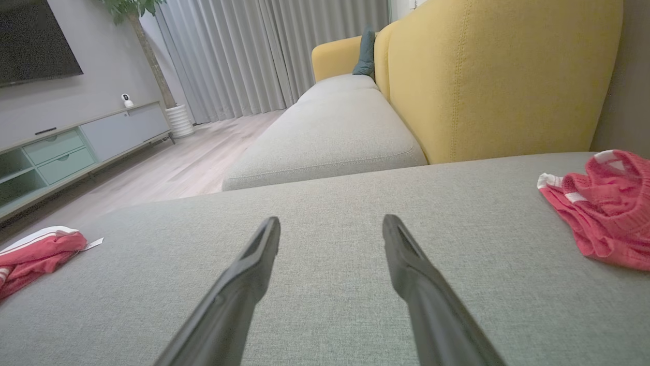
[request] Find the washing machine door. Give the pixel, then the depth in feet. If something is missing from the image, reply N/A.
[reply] N/A
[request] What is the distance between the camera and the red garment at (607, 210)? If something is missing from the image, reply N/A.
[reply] 0.7 ft
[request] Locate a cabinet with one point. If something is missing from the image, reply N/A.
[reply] (64, 152)
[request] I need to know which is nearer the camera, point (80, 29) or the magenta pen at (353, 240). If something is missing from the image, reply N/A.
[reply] N/A
